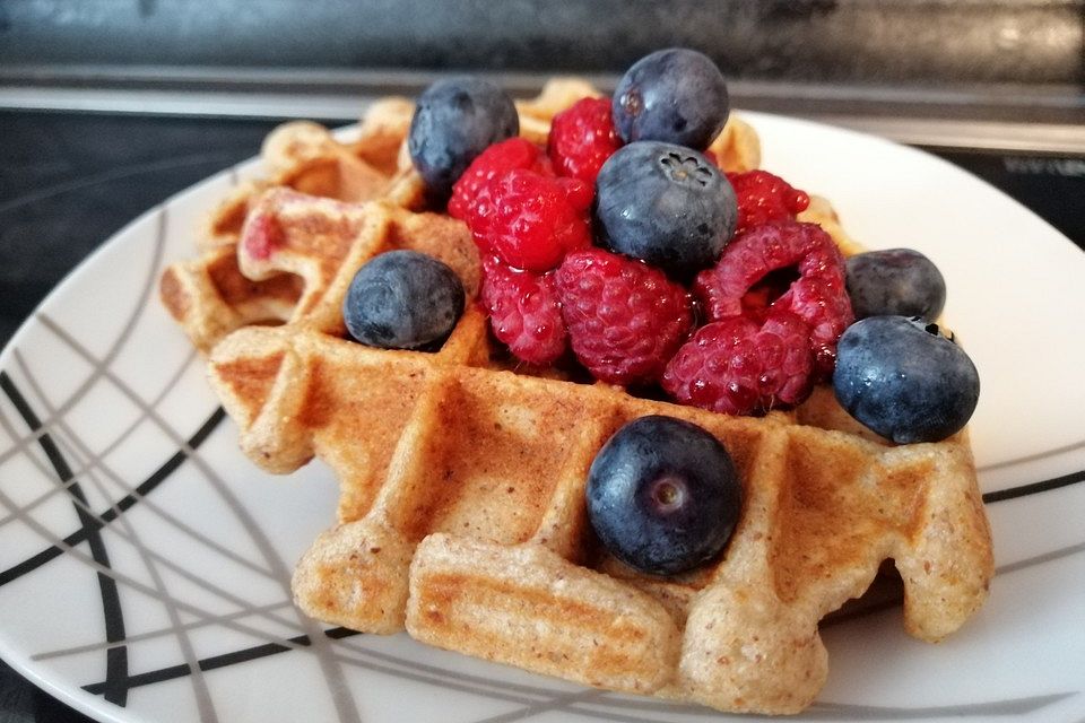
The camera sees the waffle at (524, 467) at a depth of 7 in.
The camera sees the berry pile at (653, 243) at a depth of 7 in.
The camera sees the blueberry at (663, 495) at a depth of 6 in.
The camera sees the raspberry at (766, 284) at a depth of 7 in.
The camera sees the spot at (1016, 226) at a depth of 9 in.
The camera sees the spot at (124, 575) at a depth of 7 in.
